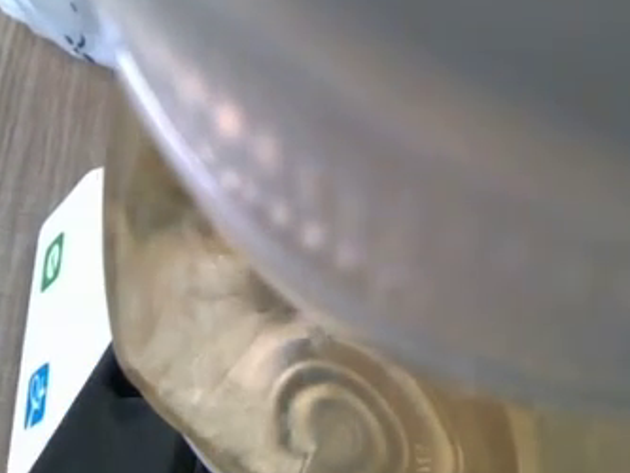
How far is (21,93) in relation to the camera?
26.3 cm

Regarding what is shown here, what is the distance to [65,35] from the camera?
0.732ft

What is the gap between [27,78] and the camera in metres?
0.268

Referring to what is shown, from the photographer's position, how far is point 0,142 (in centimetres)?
24.8

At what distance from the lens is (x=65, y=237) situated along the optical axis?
0.208 metres
